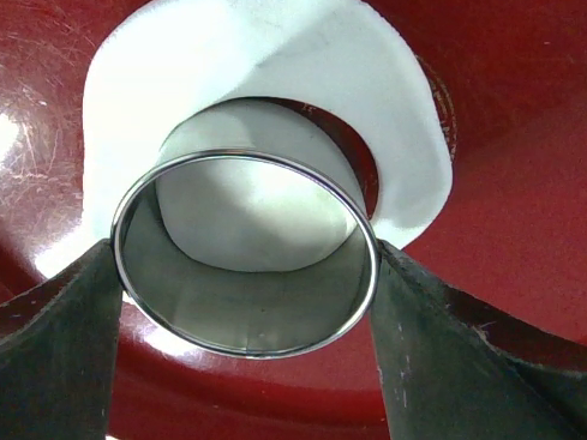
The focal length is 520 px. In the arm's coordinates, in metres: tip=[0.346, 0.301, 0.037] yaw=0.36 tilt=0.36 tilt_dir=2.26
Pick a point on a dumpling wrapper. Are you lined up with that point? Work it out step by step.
Dumpling wrapper: pixel (253, 215)
Where the gripper would land: (252, 228)
Gap right in the image ≈ 0.000 m
Gap up in the image ≈ 0.005 m
Image right, in the arm's axes = (cos(yaw), sin(yaw)) = (cos(0.36), sin(0.36)) = (0.936, 0.352)
Image up, in the arm's axes = (-sin(yaw), cos(yaw)) = (-0.352, 0.936)
Move = gap right × image right + gap up × image up = 0.000 × (0.936, 0.352) + 0.005 × (-0.352, 0.936) = (-0.002, 0.005) m
New position = tip + move = (0.346, 0.301) + (-0.002, 0.005) = (0.344, 0.306) m
Length of the move = √((-0.002)² + 0.005²) = 0.005 m
Lined up (within 0.02 m)? 0.005 < 0.02, so yes
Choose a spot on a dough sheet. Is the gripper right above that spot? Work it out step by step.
Dough sheet: pixel (265, 38)
Where the gripper would land: (252, 228)
Gap right in the image ≈ 0.003 m
Gap up in the image ≈ 0.057 m
Image right, in the arm's axes = (cos(yaw), sin(yaw)) = (cos(0.36), sin(0.36)) = (0.936, 0.352)
Image up, in the arm's axes = (-sin(yaw), cos(yaw)) = (-0.352, 0.936)
Move = gap right × image right + gap up × image up = 0.003 × (0.936, 0.352) + 0.057 × (-0.352, 0.936) = (-0.017, 0.054) m
New position = tip + move = (0.346, 0.301) + (-0.017, 0.054) = (0.329, 0.355) m
Length of the move = √((-0.017)² + 0.054²) = 0.057 m
Lined up (within 0.02 m)? 0.057 ≥ 0.02, so no
